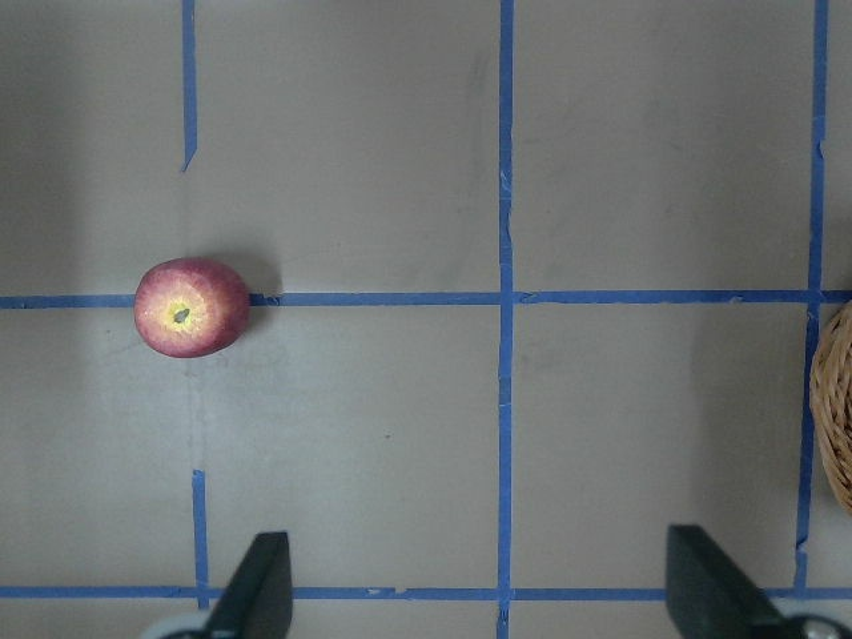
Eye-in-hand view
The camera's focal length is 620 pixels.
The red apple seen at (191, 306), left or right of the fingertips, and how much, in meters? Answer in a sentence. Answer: The left/right gap between the gripper fingers and the red apple seen at (191, 306) measures 0.175 meters to the left.
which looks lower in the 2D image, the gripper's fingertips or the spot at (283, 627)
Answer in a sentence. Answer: The spot at (283, 627) is lower in the 2D image.
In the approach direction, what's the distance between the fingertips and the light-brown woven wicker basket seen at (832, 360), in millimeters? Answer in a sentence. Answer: The forward offset of the light-brown woven wicker basket seen at (832, 360) from the gripper's fingertips along the gripper's pointing direction is 254 millimeters.
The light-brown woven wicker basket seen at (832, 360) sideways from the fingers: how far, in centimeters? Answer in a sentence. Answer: The off-center distance of the light-brown woven wicker basket seen at (832, 360) from the gripper centerline is 25.7 centimeters to the right.
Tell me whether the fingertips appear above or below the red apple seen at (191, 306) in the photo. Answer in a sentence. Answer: The fingertips appear below the red apple seen at (191, 306) in the photo.
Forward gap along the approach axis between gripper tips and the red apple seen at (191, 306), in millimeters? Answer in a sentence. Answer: Along where the gripper points, the separation between its tips and the red apple seen at (191, 306) is 268 millimeters.
